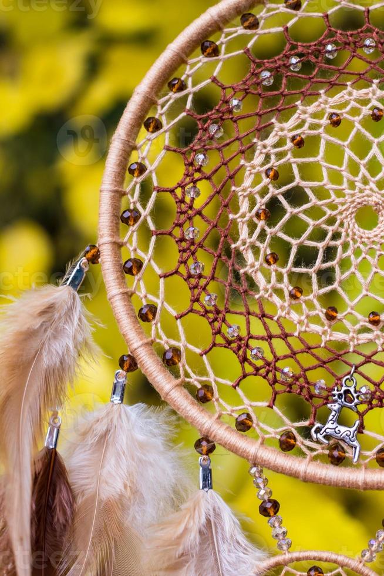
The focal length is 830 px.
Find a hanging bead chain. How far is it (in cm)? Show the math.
Location: (269, 508)
Endpoints: (253, 466), (287, 551)
Span in the image = sqrt((287 - 253)^2 + (551 - 466)^2) = 92 px
Real span: about 2.8 cm
Depth = focal length * real span / span in the image = 830 * 2.8 / 92 = 25.3 cm
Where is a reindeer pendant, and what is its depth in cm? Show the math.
Location: (335, 409)
Endpoints: (354, 367), (354, 462)
Span in the image = 462 - 367 = 95 px
Real span: about 2.8 cm
Depth = focal length * real span / span in the image = 830 * 2.8 / 95 = 24.5 cm
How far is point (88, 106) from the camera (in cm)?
32.5
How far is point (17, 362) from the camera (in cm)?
25.4
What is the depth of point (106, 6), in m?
0.323
